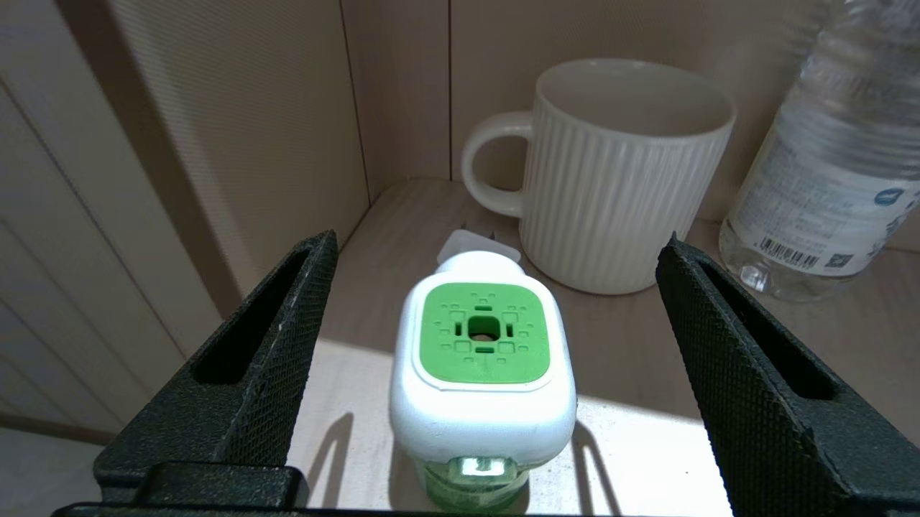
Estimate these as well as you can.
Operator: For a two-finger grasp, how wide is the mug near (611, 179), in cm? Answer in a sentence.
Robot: Edge to edge, the mug near (611, 179) spans 11.2 cm.
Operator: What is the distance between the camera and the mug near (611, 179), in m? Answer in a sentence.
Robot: The range from the camera to the mug near (611, 179) is 0.205 m.
